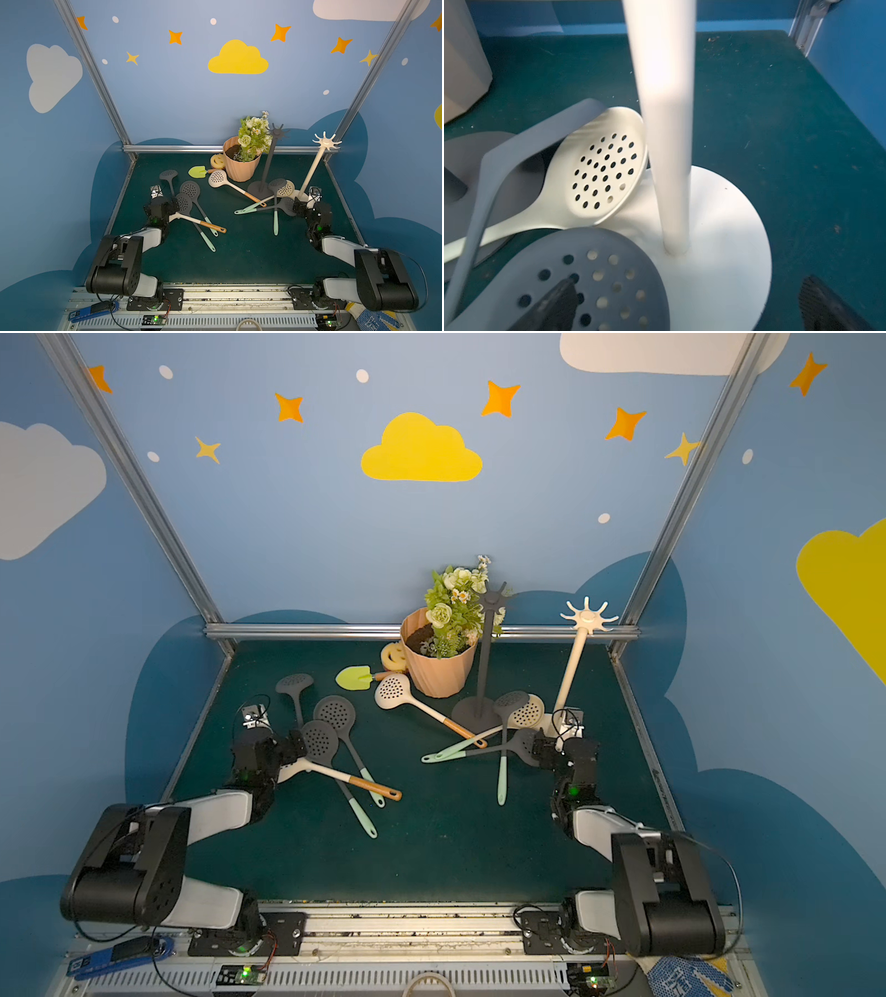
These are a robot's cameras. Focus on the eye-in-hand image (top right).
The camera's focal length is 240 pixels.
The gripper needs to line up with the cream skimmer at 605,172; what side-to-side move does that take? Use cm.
For the cream skimmer at 605,172: 6.1 centimeters left.
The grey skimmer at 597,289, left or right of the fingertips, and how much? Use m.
Approximately 0.046 meters left.
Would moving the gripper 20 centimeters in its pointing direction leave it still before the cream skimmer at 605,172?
no
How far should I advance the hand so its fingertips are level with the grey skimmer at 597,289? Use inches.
Close to 0.9 inches.
